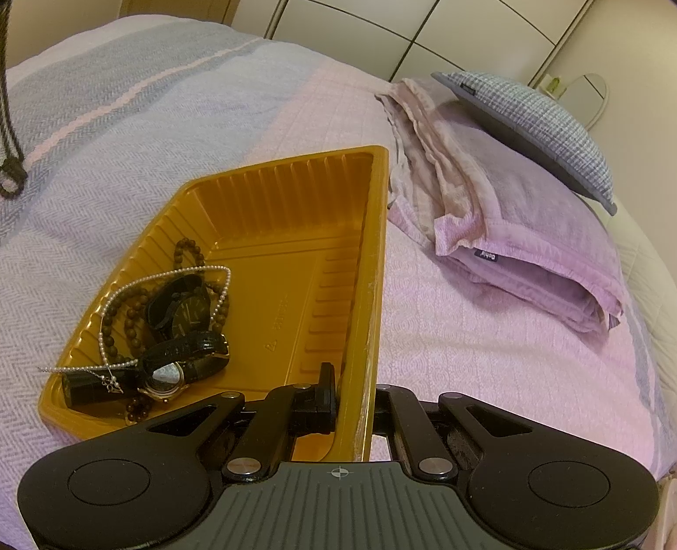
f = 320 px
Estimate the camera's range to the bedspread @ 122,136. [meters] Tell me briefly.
The camera is separated from the bedspread @ 122,136 by 0.344 m.

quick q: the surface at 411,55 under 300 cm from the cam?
Yes.

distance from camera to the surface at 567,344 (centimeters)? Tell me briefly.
The surface at 567,344 sits 46.6 cm from the camera.

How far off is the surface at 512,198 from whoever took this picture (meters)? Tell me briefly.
Measured from the camera, the surface at 512,198 is 0.384 m away.

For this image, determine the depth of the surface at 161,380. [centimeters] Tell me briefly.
The camera sees the surface at 161,380 at a depth of 16.7 cm.

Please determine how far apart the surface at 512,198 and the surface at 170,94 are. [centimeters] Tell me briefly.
Taking depth into account, the surface at 512,198 and the surface at 170,94 are 57.3 cm apart.

